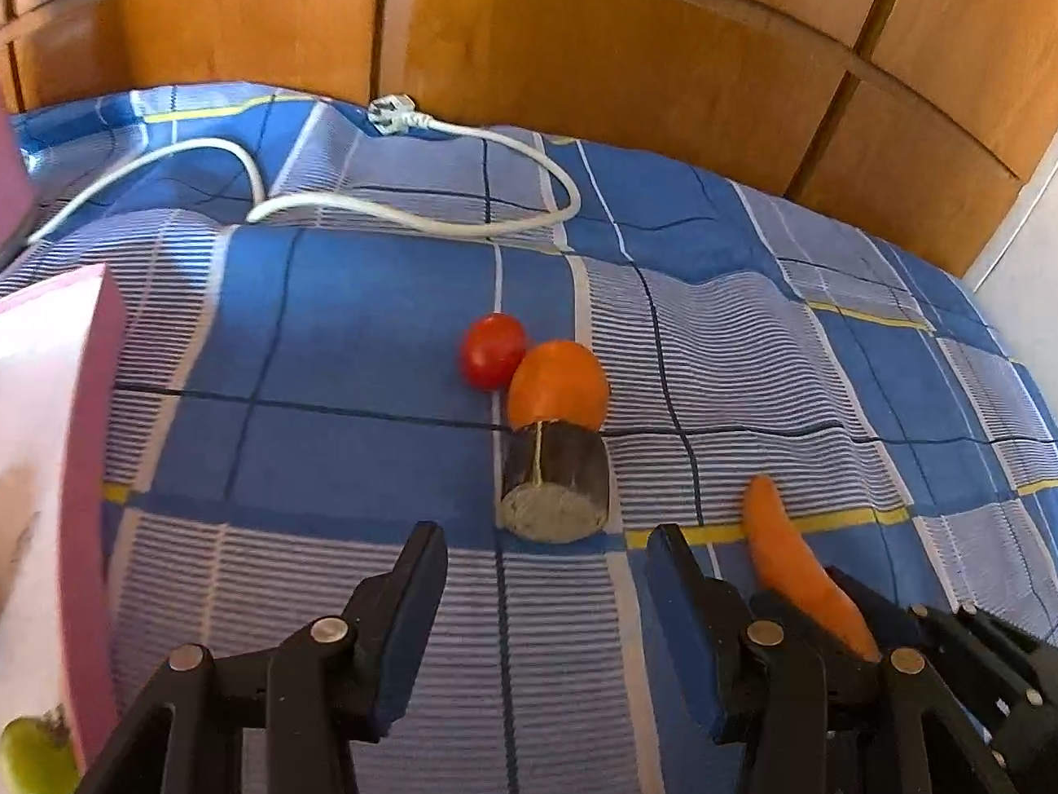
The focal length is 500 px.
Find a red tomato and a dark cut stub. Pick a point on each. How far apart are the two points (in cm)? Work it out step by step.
Red tomato: at (494, 350), depth: about 18.6 cm
Dark cut stub: at (554, 487), depth: about 14.2 cm
Offset across the image: about 4.8 cm
Depth offset = 18.6 - 14.2 = 4.4 cm
Straight-line distance = sqrt(offset across the image^2 + depth offset^2) = sqrt(4.8^2 + 4.4^2) = 6.5 cm
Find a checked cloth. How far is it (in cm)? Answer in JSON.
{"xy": [354, 355], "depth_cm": 18.8}
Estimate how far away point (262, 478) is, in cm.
14.9
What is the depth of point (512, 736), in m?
0.12
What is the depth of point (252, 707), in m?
0.06
